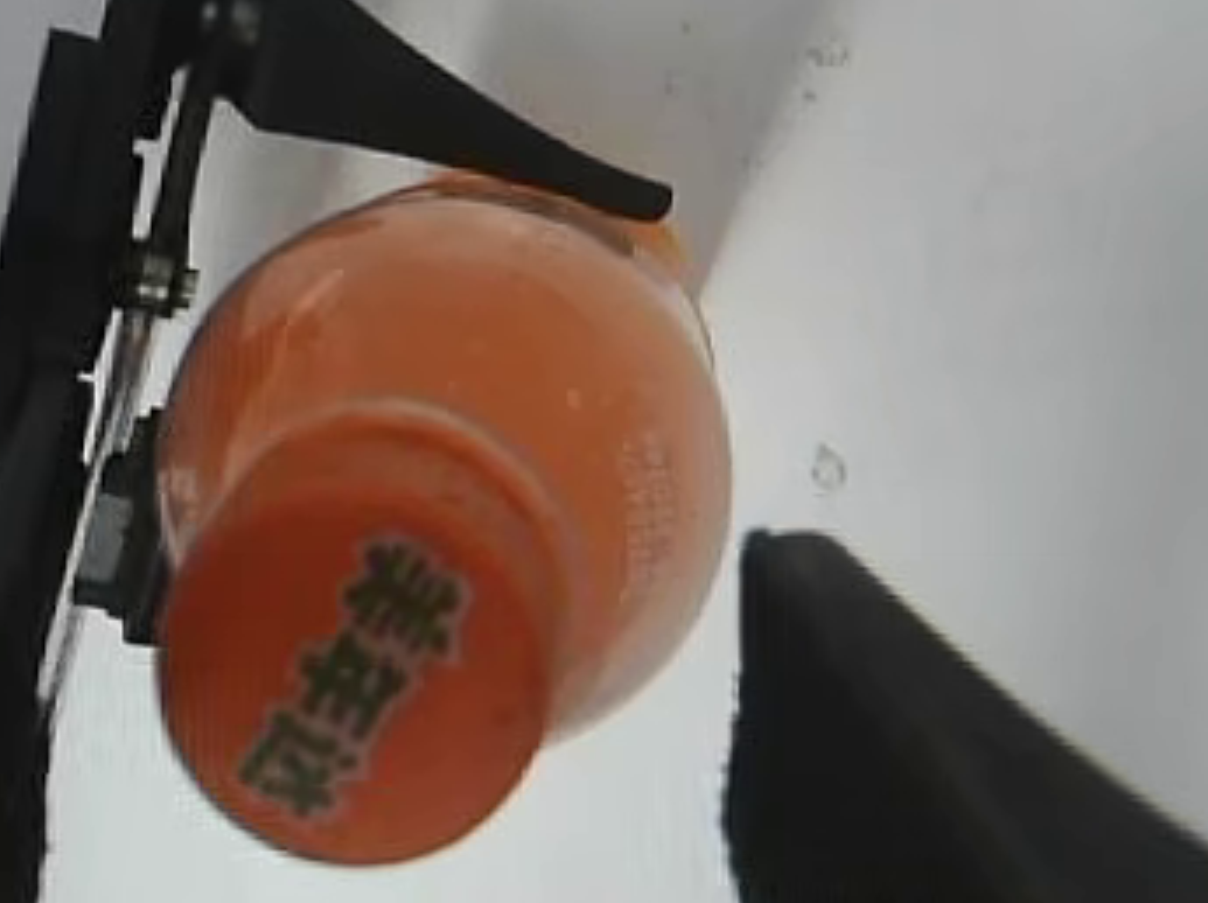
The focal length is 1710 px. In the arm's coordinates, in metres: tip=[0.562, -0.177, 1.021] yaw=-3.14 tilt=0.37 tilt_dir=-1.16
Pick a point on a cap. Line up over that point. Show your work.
Cap: at (351, 680)
Going straight down, the gripper lands at: (392, 671)
Error right in the picture ≈ -0.003 m
Error up in the picture ≈ -0.001 m
Picture right, in the arm's axes = (cos(yaw), sin(yaw)) = (cos(-3.14), sin(-3.14)) = (-1.000, -0.002)
Picture up, in the arm's axes = (-sin(yaw), cos(yaw)) = (0.002, -1.000)
Move = error right × picture right + error up × picture up = -0.003 × (-1.000, -0.002) + (-0.001) × (0.002, -1.000) = (0.003, 0.001) m
Goal = tip + move = (0.562, -0.177) + (0.003, 0.001) = (0.565, -0.176) m
Length of the move = √(0.003² + 0.001²) = 0.003 m
Lined up before the move (within 0.02 m)? 0.003 < 0.02, so yes
